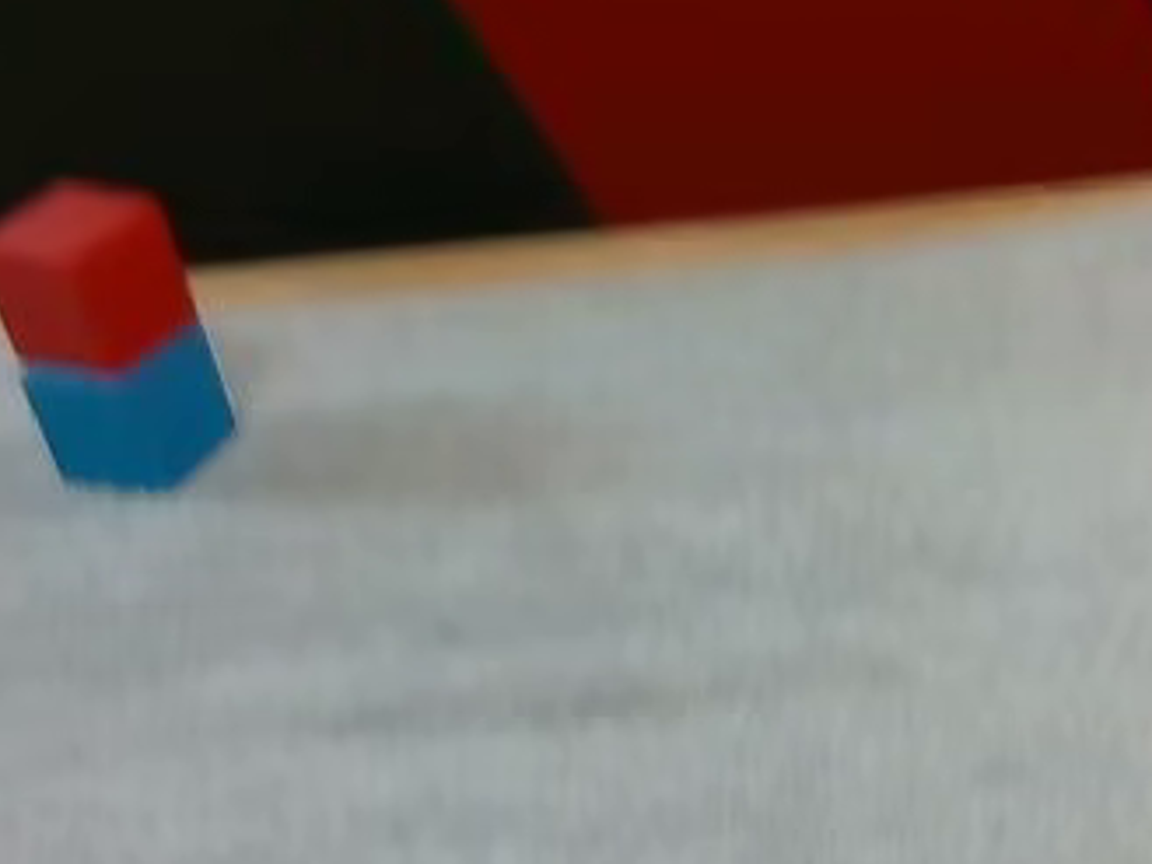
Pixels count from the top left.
How much jaw opening does the small red cube at (82, 271) require? Tell me briefly.
Somewhere near 2.1 in.
Now find how far the blue cube at (127, 428) is from the small red cube at (82, 271). Tell me briefly.
Approximately 1.9 in.
